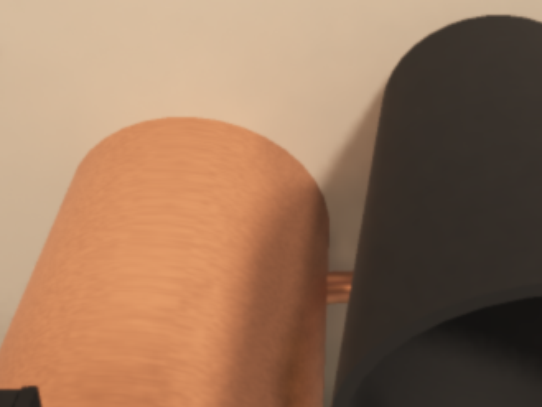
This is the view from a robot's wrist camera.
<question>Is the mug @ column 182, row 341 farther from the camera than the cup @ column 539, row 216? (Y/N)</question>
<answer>Y</answer>
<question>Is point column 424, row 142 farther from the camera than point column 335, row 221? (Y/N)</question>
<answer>N</answer>
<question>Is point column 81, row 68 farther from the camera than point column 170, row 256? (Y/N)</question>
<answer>Y</answer>
